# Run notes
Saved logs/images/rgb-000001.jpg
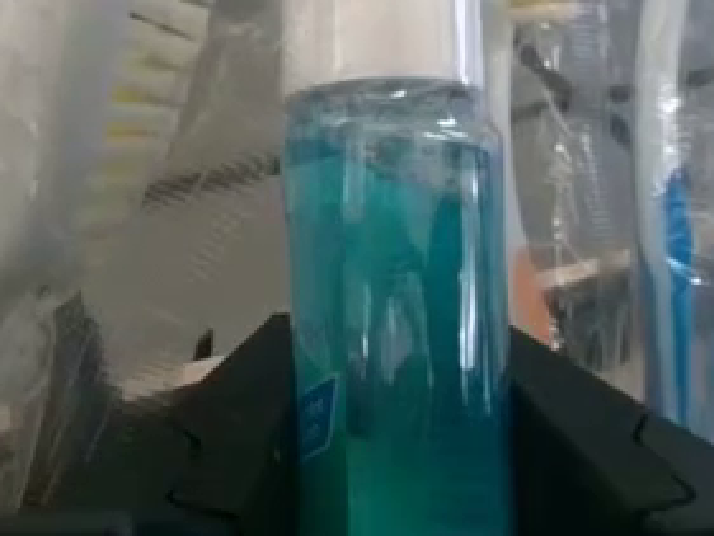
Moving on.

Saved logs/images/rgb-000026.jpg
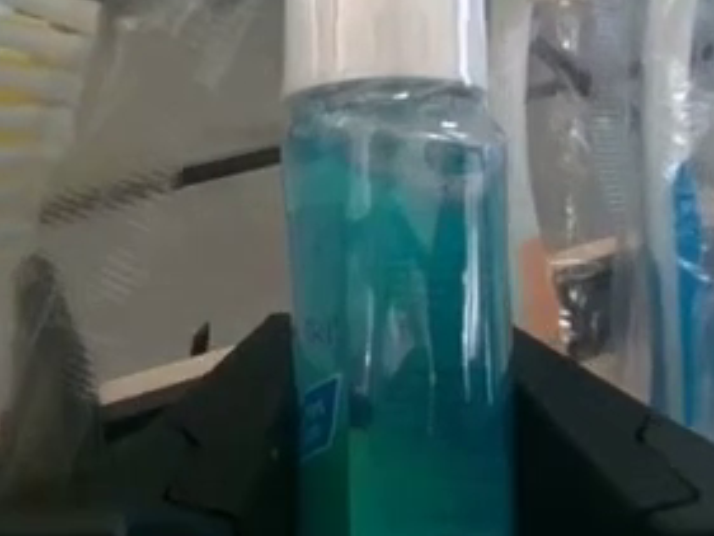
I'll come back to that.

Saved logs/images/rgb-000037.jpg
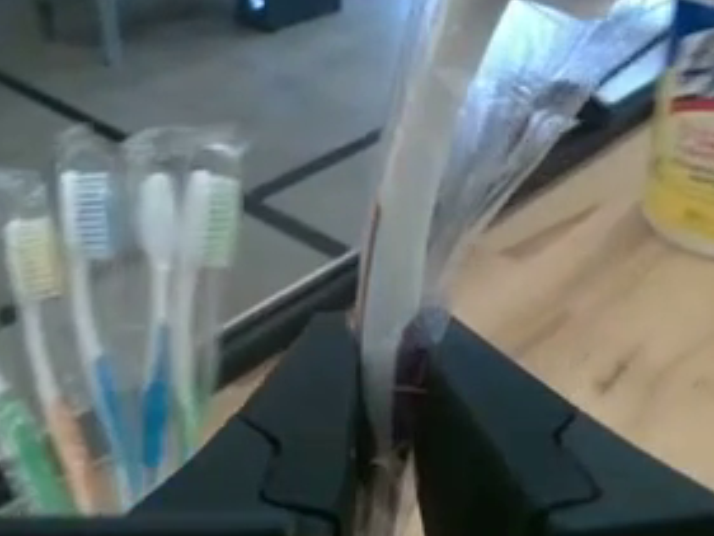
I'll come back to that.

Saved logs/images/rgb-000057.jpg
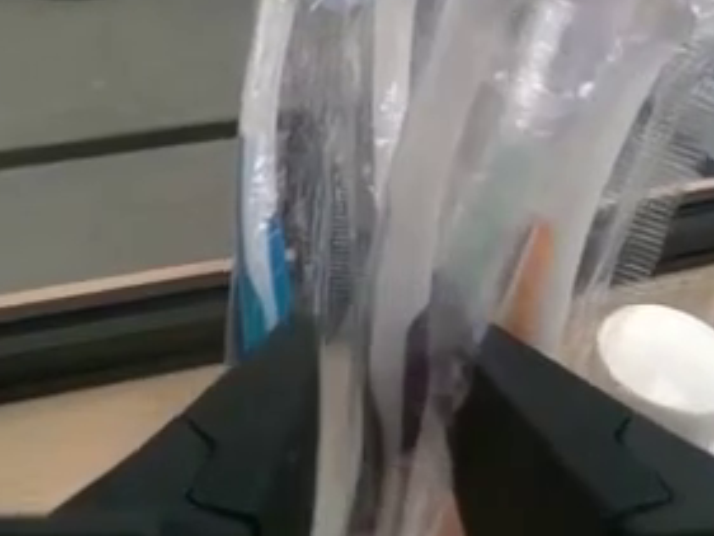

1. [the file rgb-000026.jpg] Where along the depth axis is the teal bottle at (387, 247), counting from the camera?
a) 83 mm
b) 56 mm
a
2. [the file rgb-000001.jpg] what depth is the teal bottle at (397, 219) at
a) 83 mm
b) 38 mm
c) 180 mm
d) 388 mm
a
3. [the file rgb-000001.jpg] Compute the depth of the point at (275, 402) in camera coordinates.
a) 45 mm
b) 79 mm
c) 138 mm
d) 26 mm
b
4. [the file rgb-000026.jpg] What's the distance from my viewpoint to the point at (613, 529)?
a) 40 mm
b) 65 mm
b
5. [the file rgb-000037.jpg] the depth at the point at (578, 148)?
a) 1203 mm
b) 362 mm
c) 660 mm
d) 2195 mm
c
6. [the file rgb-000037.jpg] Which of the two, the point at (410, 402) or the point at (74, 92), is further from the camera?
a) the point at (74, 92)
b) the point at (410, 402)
a
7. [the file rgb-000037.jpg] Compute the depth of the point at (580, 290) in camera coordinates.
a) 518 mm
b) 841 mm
a
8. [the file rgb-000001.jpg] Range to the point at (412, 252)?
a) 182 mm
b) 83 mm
b
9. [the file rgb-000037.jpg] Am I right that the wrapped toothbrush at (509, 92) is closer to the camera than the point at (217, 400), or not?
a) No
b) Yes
b
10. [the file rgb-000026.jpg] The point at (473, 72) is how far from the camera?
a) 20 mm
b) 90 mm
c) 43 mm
b
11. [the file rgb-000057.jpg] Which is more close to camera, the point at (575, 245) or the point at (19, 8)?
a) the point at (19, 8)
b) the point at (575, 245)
b
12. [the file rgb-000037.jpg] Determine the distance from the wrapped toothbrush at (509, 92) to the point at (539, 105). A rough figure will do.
4 mm.
